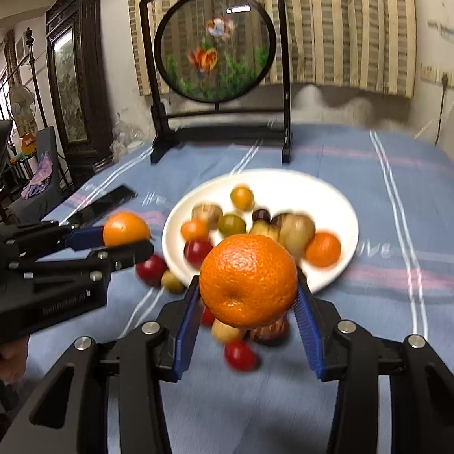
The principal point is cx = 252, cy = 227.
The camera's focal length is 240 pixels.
Q: Could you estimate the x, y, z coordinates of the black phone relative to the camera? I'd like them in cm, and the axes are x right, y down, z forward.
A: [-31.7, -0.7, 39.9]
Q: Identify the pebbled mandarin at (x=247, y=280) and give its position relative to the camera as x, y, z in cm, using the axes x right, y down, z forward.
A: [-0.1, 2.4, 9.4]
